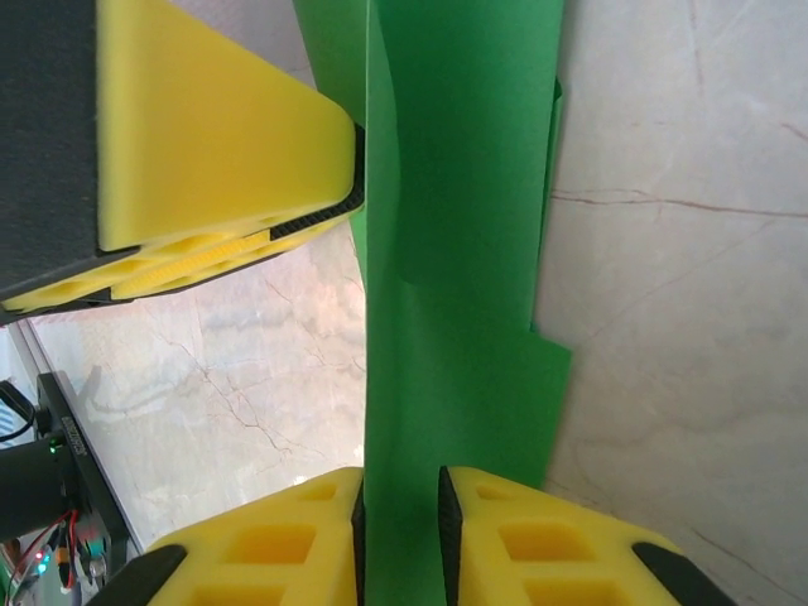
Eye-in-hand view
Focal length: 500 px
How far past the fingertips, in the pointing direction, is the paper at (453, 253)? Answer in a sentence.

The forward offset of the paper at (453, 253) from the gripper's fingertips along the gripper's axis is 2.4 centimeters.

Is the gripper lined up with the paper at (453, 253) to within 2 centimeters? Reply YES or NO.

NO

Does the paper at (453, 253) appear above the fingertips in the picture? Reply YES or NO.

YES.

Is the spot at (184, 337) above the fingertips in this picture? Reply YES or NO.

YES.

